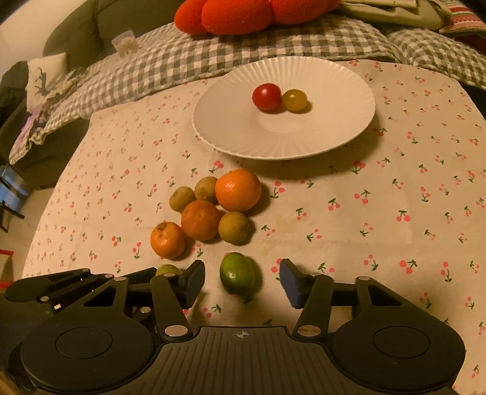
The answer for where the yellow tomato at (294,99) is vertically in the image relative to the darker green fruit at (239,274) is up.
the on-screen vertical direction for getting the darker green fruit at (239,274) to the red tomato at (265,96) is up
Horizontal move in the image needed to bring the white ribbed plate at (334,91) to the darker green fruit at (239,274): left.
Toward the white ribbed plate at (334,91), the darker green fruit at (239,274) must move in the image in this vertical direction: up.
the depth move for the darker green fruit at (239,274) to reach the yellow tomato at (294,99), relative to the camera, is farther
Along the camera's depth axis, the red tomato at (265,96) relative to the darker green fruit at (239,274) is farther.
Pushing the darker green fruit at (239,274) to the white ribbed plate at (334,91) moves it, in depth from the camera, farther
